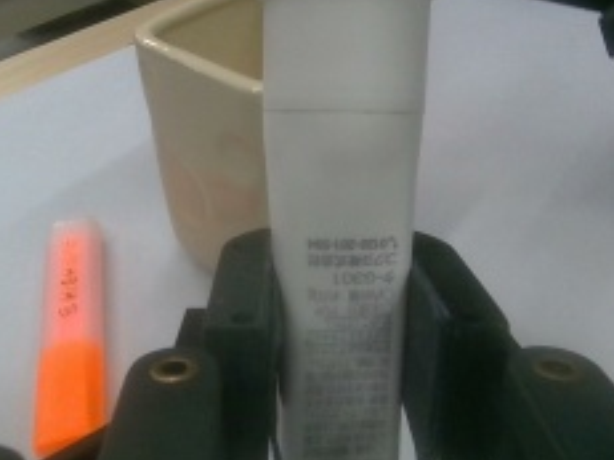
When you look at this picture and think about how far things are from the camera, which would you say is nearer, pixel [392, 168] or pixel [30, 3]? -> pixel [392, 168]
From this vantage point, how far off is pixel [299, 450]? (Unit: millimeters) Roughly is fine. Number only. -> 90
Which is at less depth: pixel [479, 83] or pixel [224, 75]? -> pixel [224, 75]
Estimate the true distance between pixel [392, 168] and pixel [224, 75]. (Unit: millimeters) Roughly is fine. Number only. -> 111
Work out whether pixel [19, 426] or pixel [495, 253] is the more distant one. -> pixel [495, 253]
If you stretched a string from pixel [19, 426] straight to pixel [299, 450], how long would it be? (Unit: millimeters) Roughly is fine. Number only. -> 160
How far does pixel [495, 253] sit from pixel [479, 83]? (Unit: millimeters) Roughly is fine. Number only. -> 168
